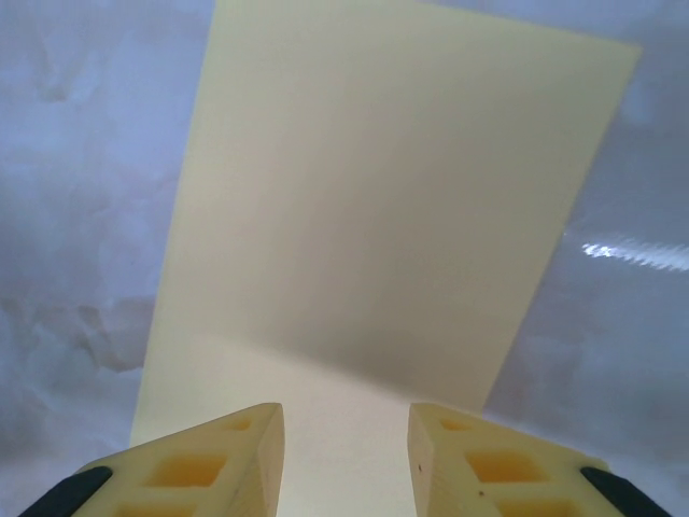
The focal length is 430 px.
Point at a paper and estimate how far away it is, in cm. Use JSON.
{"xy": [389, 155], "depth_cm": 9.9}
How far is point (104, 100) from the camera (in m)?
0.119
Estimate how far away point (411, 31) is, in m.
0.093
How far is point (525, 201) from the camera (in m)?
0.092
